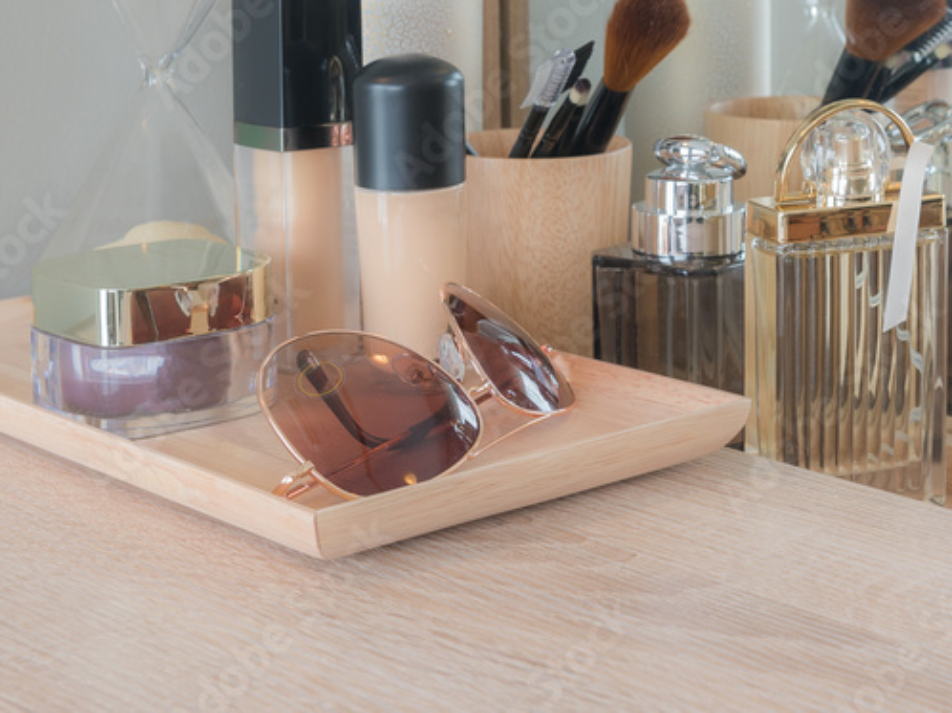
Q1. Which of these two is further from the camera: the wooden tray @ [255, 457], the spot at pixel [37, 21]?
A1. The spot at pixel [37, 21].

Q2. what's the real distance the spot at pixel [167, 165] to the wooden tray @ [255, 457]
Round it.
A2. Approximately 12 cm.

Q3. Please tell me the depth of the clear glass perfume bottle @ [847, 308] as seen from the camera. Round it.
A3. Approximately 69 cm.

Q4. is the camera less than 40 cm away from the spot at pixel [543, 396]
True or false?
A4. False.

Q5. Checking: how far is the spot at pixel [37, 21] from the clear glass perfume bottle @ [847, 308]? Round it.
A5. Approximately 32 cm.

Q6. Let me know the depth of the spot at pixel [167, 165]. Round it.
A6. Approximately 73 cm.

Q7. what's the real distance the spot at pixel [402, 266] to the spot at pixel [543, 396]
Round it.
A7. Approximately 7 cm.

